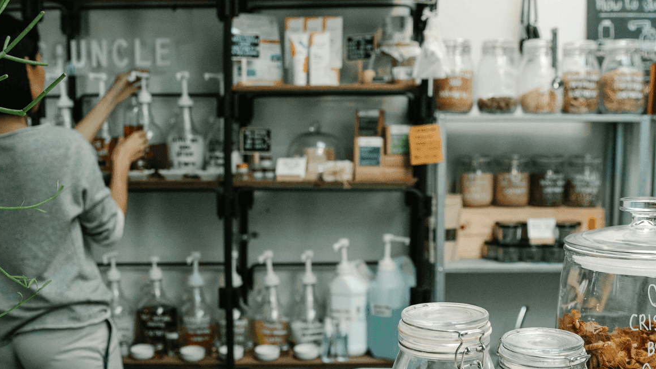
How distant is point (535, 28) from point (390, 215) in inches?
37.5

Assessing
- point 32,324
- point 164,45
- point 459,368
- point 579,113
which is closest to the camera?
point 459,368

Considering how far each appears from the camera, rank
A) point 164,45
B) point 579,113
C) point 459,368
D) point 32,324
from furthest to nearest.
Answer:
1. point 164,45
2. point 579,113
3. point 32,324
4. point 459,368

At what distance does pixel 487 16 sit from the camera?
2.65 metres

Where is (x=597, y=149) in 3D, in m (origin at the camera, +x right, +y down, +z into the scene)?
(1.14, -0.15, 2.65)

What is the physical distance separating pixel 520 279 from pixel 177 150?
154cm

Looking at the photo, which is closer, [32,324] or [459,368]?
[459,368]

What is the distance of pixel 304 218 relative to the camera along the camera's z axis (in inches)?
106

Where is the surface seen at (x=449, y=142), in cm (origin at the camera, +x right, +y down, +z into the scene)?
(51, -17, 264)

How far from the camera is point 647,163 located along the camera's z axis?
7.54ft

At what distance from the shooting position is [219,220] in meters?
2.69

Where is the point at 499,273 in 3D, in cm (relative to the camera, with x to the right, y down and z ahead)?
(75, 39, 270)

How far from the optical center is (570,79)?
2.26m

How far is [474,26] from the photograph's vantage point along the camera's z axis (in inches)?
104

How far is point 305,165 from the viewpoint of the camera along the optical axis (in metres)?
2.40

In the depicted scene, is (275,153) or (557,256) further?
(275,153)

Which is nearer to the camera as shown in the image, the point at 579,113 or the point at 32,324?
the point at 32,324

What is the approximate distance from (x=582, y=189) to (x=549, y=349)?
186 centimetres

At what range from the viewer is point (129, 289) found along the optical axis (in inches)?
106

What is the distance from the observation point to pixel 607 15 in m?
2.62

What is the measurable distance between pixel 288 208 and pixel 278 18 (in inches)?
31.2

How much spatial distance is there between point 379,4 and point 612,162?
117 cm

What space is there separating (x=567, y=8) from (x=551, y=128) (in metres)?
0.50
